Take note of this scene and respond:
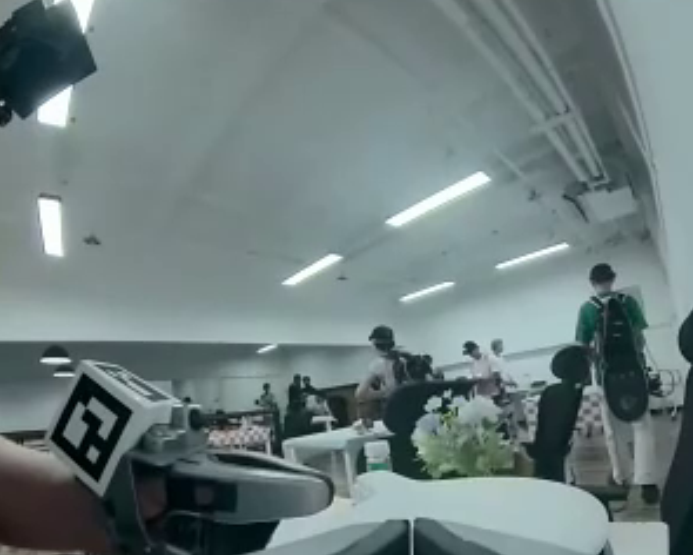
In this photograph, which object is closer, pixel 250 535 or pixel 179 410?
pixel 250 535

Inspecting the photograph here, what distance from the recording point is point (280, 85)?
10.021 ft

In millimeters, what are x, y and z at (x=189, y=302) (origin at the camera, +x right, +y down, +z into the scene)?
(-2432, 329, 5408)

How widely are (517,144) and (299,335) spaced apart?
4.249m

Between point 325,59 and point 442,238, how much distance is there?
146.45 inches

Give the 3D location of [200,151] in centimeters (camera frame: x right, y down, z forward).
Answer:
(-154.7, -134.5, 373.1)

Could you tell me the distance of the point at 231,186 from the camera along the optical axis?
4371 millimetres

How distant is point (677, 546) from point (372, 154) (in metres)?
4.093

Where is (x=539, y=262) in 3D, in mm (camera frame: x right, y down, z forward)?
(3175, -338, 5407)

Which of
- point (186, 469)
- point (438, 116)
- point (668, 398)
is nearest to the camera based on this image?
point (186, 469)

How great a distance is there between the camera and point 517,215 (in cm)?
522.1

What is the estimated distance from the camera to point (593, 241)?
5096 mm

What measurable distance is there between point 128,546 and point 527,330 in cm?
587.9

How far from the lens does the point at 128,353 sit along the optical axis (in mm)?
5059

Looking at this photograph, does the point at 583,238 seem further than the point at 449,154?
Yes

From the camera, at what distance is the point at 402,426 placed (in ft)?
2.962

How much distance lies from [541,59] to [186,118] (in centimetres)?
300.0

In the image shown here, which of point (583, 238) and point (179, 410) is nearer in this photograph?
point (179, 410)

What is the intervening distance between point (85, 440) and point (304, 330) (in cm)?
578.7

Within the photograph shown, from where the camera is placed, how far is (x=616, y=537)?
1.202ft

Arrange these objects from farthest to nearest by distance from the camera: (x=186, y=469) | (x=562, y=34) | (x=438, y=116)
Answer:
(x=438, y=116) > (x=562, y=34) > (x=186, y=469)

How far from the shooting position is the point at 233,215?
4.944 metres

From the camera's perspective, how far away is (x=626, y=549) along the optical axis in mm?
324
